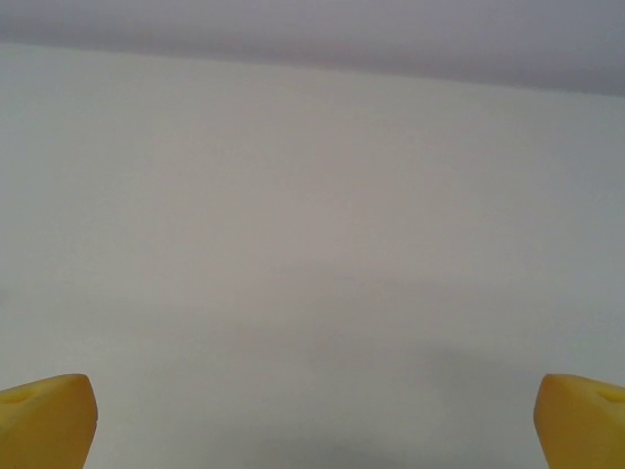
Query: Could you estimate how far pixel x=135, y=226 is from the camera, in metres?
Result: 0.266
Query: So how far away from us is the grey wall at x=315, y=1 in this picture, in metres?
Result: 0.451
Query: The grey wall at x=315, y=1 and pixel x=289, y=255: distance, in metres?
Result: 0.326
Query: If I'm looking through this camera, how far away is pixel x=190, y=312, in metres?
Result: 0.219
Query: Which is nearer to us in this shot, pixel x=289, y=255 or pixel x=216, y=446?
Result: pixel x=216, y=446
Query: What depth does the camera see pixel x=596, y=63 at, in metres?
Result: 0.442
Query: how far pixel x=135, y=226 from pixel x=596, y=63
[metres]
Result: 0.467
